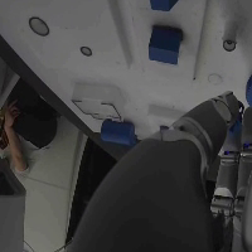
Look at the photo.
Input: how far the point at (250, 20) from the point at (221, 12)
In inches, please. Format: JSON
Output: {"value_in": 0.8}
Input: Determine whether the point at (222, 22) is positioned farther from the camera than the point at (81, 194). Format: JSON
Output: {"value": false}
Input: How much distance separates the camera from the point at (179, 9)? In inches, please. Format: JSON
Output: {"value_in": 4.2}
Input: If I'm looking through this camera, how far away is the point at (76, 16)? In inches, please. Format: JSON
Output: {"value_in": 5.6}
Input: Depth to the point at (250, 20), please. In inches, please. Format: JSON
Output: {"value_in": 3.7}
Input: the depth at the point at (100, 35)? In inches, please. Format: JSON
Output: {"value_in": 6.1}
